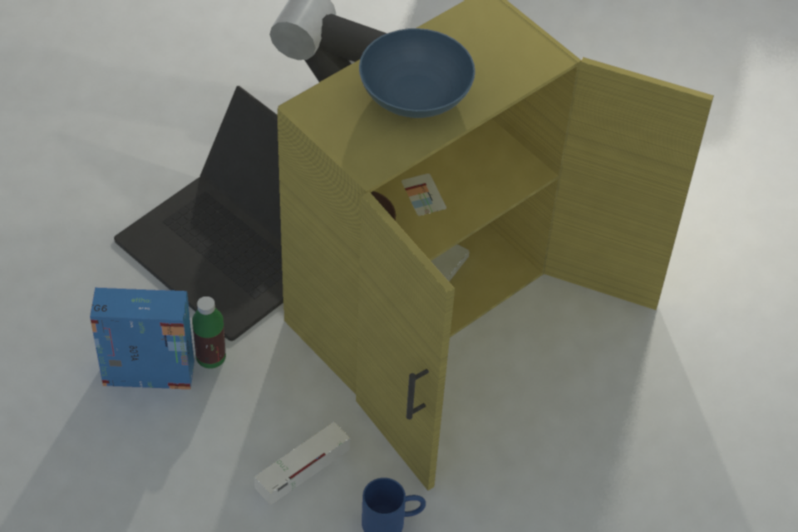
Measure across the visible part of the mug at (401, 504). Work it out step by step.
True size ≈ 11.1 cm
Edge pixels: (362, 504), (426, 504)
Size in the image = 426 − 362 = 64 px
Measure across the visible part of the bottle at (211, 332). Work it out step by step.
True size ≈ 5.4 cm
Edge pixels: (193, 334), (223, 331)
Size in the image = √((223 − 193)² + (334 − 331)²) = 30 px
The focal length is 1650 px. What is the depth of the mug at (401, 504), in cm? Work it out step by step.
Depth = focal length × true size ÷ size in the image = 1650 × 11.1 ÷ 64 = 286.2 cm
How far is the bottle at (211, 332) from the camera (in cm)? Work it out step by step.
Depth = focal length × true size ÷ size in the image = 1650 × 5.4 ÷ 30 = 297.0 cm
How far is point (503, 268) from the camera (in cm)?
316.2
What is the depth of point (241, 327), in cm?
305.0
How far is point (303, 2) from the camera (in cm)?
313.0
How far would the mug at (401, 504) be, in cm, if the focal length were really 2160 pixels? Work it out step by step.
Depth = focal length × true size ÷ size in the image = 2160 × 11.1 ÷ 64 = 374.6 cm
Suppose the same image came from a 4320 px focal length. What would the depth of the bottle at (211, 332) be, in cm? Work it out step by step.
Depth = focal length × true size ÷ size in the image = 4320 × 5.4 ÷ 30 = 777.6 cm
